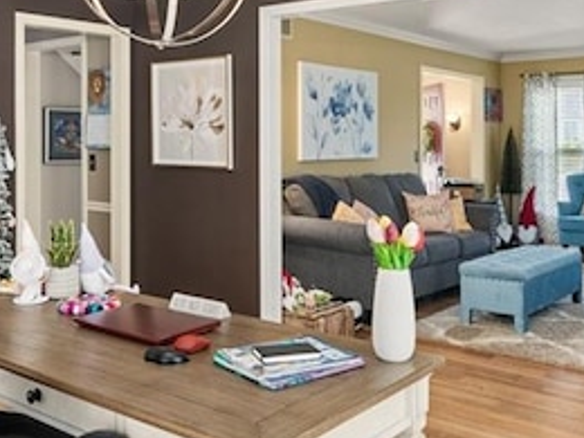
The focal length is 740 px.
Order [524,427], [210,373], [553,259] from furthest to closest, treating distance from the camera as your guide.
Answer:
1. [553,259]
2. [524,427]
3. [210,373]

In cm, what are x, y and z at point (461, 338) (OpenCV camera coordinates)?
(112, 78, 508)

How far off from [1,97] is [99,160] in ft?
3.80

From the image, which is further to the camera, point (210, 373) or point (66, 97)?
point (66, 97)

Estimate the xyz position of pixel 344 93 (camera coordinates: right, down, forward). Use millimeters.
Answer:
(464, -1142, 6570)

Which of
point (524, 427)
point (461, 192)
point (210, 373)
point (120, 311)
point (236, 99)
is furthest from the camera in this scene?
point (461, 192)

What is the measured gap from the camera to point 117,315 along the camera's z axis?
7.35 feet

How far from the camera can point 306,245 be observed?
17.9 feet

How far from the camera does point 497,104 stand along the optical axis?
9387mm

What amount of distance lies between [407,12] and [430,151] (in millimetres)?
3266

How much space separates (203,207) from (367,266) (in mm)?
1289

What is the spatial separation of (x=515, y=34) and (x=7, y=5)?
5.30m

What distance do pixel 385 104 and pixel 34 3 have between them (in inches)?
151

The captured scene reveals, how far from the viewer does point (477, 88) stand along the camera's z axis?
355 inches

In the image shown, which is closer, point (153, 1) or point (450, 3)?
point (153, 1)

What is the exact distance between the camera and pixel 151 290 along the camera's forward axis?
4.90m

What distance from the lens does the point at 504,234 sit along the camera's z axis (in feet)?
28.7

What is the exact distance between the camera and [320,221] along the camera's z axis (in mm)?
5445

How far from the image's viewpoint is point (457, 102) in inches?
375

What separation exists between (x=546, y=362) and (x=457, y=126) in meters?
5.43

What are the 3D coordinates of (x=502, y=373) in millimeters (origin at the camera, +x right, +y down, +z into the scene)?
(1182, 864, 4344)

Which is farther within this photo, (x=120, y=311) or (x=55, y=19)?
(x=55, y=19)

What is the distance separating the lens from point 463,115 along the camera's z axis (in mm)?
9404
